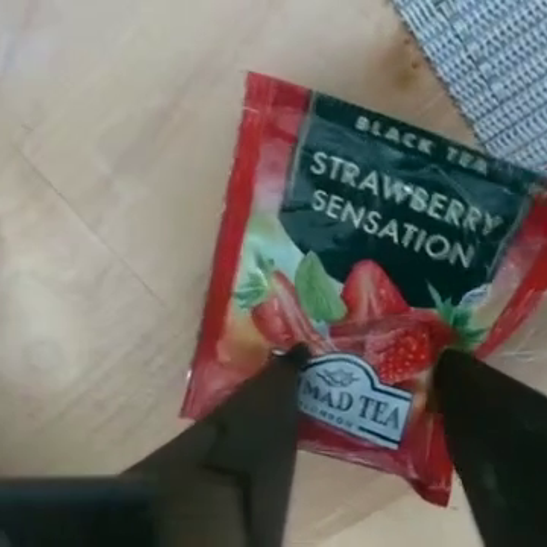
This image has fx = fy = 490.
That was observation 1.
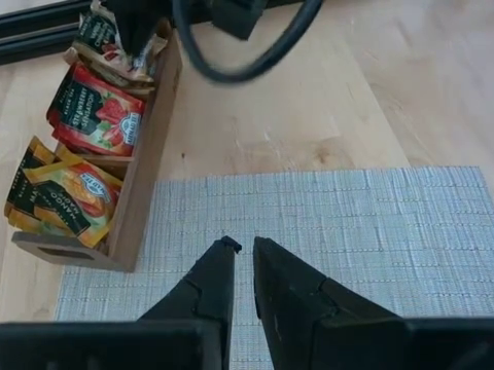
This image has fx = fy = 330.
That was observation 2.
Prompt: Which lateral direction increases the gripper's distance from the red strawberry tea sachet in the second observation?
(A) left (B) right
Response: (B) right

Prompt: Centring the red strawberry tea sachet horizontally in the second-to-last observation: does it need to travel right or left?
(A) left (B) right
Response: (A) left

